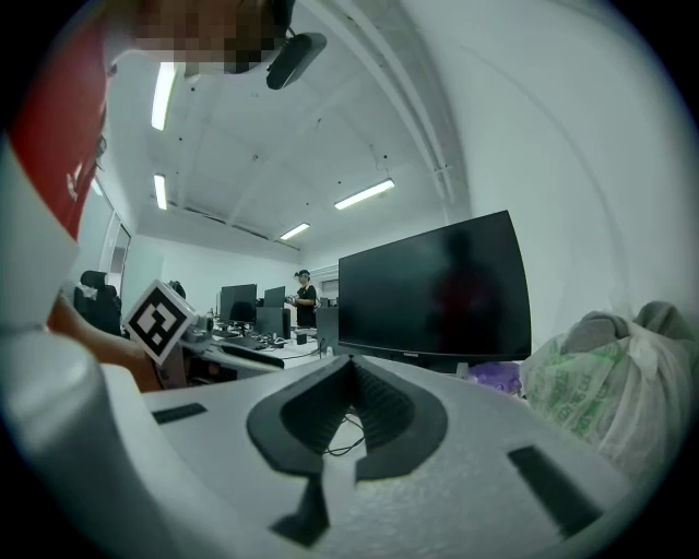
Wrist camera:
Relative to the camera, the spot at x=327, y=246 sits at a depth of 4.90 m.
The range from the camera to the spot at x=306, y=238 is 5.41 m.
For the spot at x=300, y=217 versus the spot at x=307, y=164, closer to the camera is the spot at x=307, y=164.
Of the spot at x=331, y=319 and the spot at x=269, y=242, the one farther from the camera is the spot at x=269, y=242.
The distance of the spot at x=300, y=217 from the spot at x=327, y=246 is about 1.15 m.
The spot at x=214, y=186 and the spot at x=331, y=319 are 4.12 m apart.
